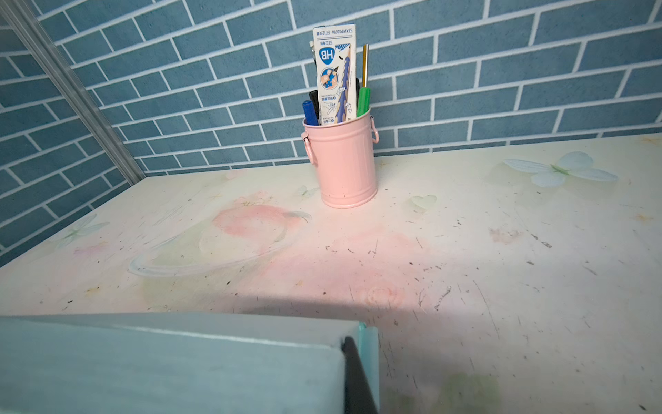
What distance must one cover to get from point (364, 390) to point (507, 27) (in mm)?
466

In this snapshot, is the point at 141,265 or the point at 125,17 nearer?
the point at 141,265

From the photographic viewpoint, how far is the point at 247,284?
0.273 metres

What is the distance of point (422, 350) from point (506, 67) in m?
0.407

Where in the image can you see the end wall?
(369,355)

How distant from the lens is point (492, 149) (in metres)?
0.408

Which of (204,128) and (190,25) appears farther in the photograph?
(204,128)

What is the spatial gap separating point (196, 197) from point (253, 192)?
0.136 meters

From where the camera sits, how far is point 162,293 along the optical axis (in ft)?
0.951

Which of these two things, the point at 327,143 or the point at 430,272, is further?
the point at 327,143

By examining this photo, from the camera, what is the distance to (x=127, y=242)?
0.407m

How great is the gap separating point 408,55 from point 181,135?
0.546 m

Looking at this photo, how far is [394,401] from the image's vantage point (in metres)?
0.162

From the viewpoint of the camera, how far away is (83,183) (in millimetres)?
585

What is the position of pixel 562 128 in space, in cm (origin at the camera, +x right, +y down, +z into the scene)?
(37.5, -13.7, 38.7)

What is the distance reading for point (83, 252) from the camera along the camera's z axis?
41.1cm

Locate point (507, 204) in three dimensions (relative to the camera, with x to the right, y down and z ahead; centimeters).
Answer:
(21.7, -1.4, 29.7)

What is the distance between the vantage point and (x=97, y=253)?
15.68 inches
